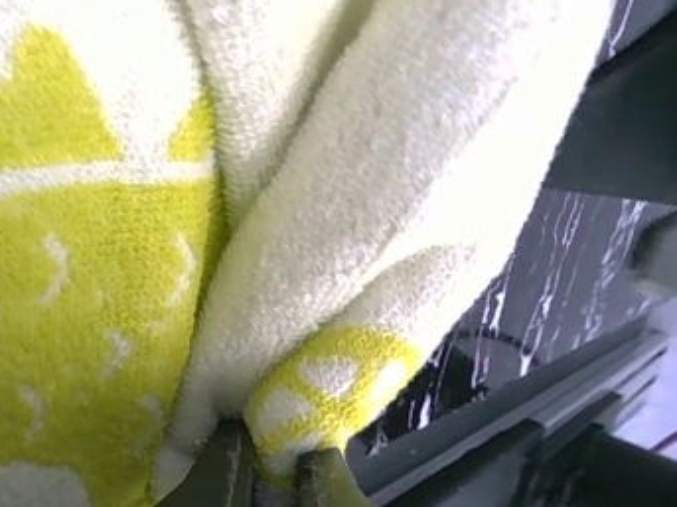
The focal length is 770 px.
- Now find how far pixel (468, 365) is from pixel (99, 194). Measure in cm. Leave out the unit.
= 20.7
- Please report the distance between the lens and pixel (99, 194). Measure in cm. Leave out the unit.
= 11.0
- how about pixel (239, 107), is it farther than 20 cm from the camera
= no
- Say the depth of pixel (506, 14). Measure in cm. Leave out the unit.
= 11.8
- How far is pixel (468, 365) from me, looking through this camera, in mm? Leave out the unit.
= 292
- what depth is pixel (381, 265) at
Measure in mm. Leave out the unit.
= 125
